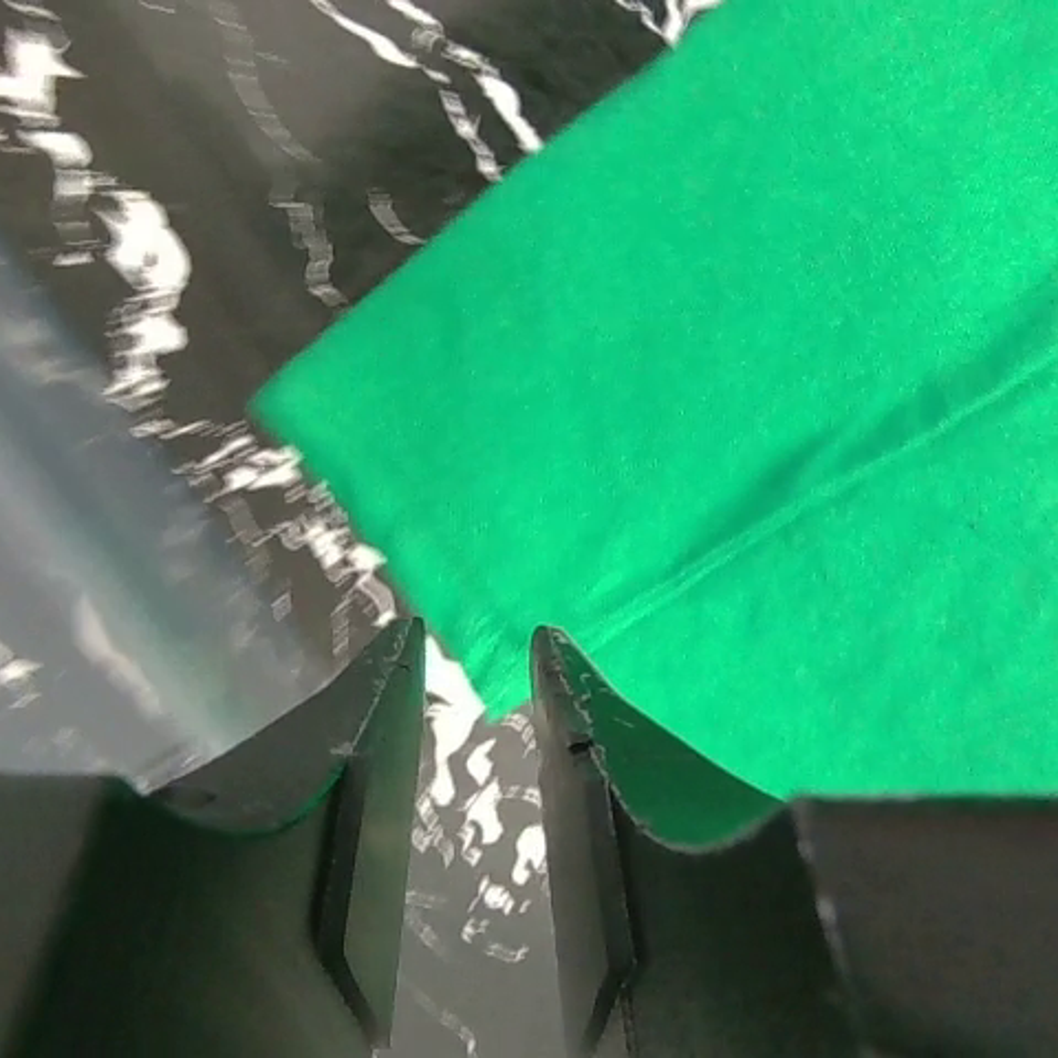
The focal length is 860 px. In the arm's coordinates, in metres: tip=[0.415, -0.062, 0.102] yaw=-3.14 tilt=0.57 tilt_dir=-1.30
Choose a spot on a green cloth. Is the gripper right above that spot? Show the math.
Green cloth: at (785, 395)
Where the gripper would land: (538, 506)
Offset right in the image ≈ 0.062 m
Offset up in the image ≈ 0.033 m
Image right, in the arm's axes = (cos(yaw), sin(yaw)) = (cos(-3.14), sin(-3.14)) = (-1.000, -0.002)
Image up, in the arm's axes = (-sin(yaw), cos(yaw)) = (0.002, -1.000)
Move = offset right × image right + offset up × image up = 0.062 × (-1.000, -0.002) + 0.033 × (0.002, -1.000) = (-0.062, -0.033) m
Goal = tip + move = (0.415, -0.062) + (-0.062, -0.033) = (0.353, -0.095) m
Distance to move = √((-0.062)² + (-0.033)²) = 0.070 m
Lined up (within 0.02 m)? 0.070 ≥ 0.02, so no
